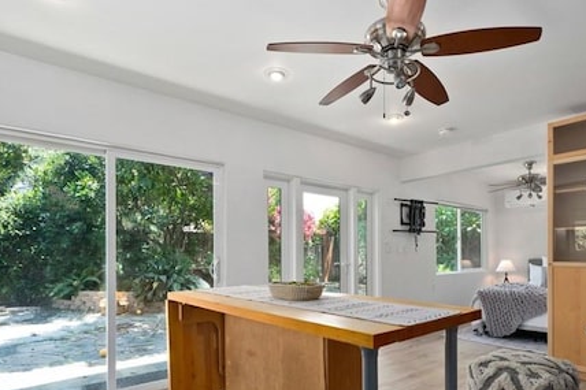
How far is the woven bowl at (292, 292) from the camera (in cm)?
179.0
